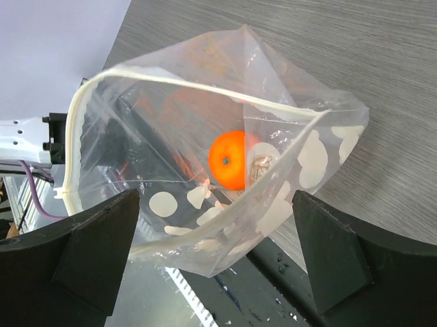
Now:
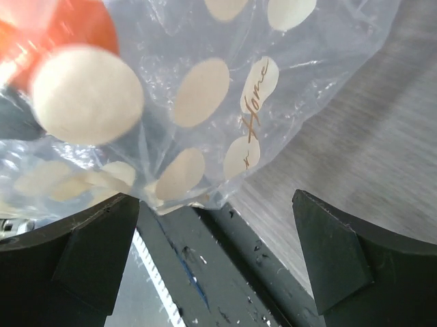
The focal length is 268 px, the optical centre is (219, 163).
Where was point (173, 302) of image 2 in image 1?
[205, 308]
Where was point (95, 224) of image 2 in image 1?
on the gripper
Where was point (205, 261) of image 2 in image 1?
[235, 273]
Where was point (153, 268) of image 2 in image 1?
[182, 280]
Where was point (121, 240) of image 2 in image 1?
on the gripper
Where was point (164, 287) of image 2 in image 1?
[194, 296]
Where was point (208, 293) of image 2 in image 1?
[239, 299]
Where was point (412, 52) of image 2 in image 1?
[394, 122]
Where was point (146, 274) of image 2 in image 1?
[175, 287]
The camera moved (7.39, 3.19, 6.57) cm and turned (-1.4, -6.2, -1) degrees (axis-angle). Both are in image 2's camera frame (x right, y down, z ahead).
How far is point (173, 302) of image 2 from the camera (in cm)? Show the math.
In image 1: (205, 308)
Lens distortion: small
Corrected for the turn = (205, 308) rotated by (1.4, 6.2, 1) degrees = (232, 300)
Shift in x = 232 - 173 = 59 px
Pixels from centre = 232 - 219 = 13 px
Depth = (focal length * move right - pixels from centre * move ahead) / shift = (268 * 7.39 - 13 * 6.57) / 59 = (1980.52 - 85.41) / 59 = 1895.11 / 59 = 32.1 cm
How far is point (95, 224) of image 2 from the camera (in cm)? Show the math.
In image 1: it moves with the camera, so can't triangulate
Estimated depth: about 9.8 cm
